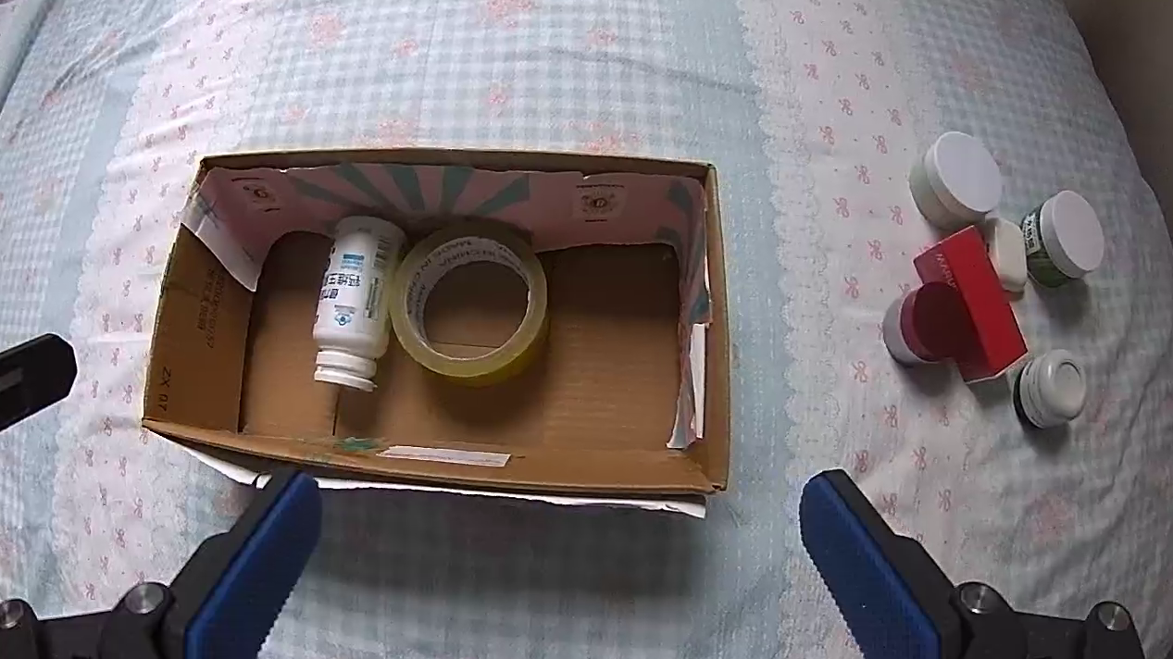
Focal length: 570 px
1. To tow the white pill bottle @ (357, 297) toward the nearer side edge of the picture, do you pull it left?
yes
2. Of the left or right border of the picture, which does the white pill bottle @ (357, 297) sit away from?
right
